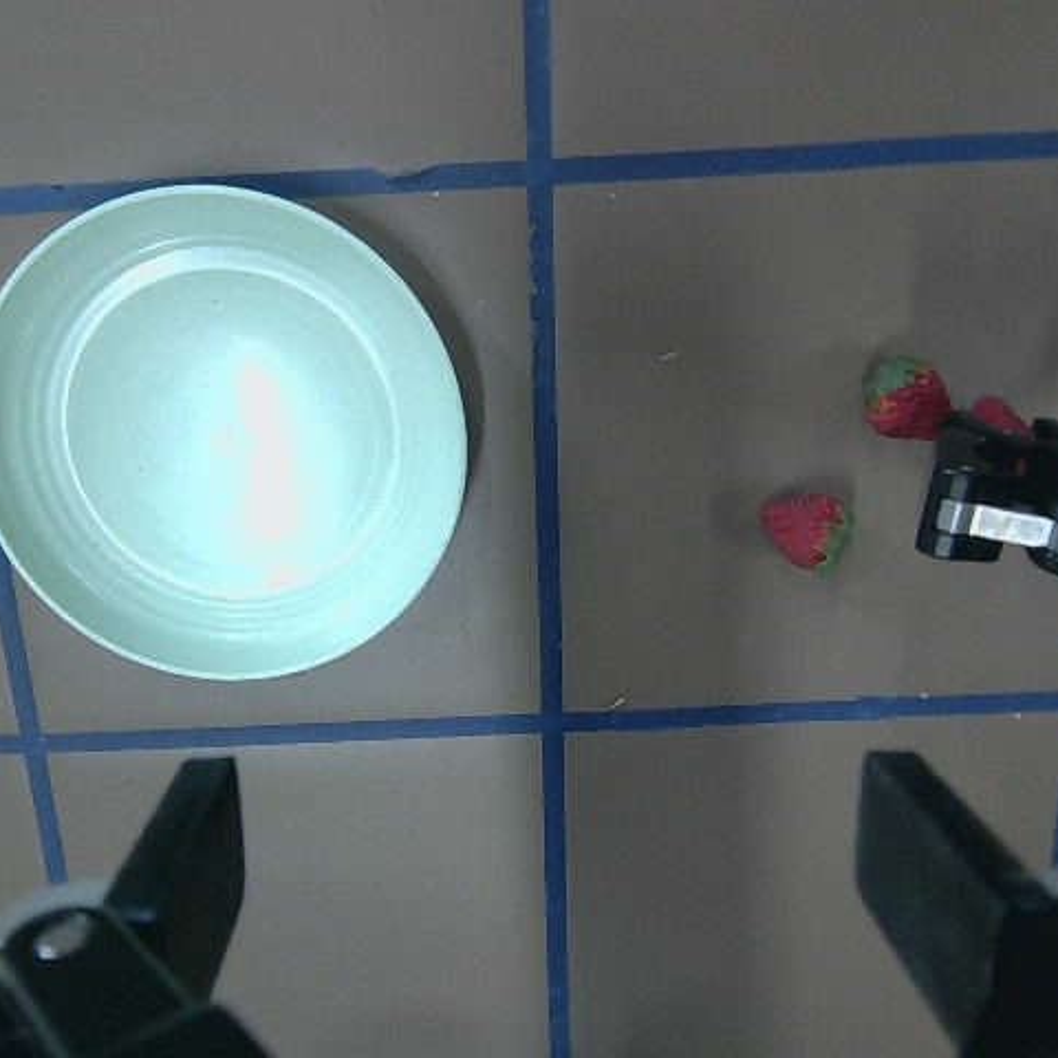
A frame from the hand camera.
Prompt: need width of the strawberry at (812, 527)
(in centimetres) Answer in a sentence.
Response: To grasp the strawberry at (812, 527), the gripper must open about 3.3cm.

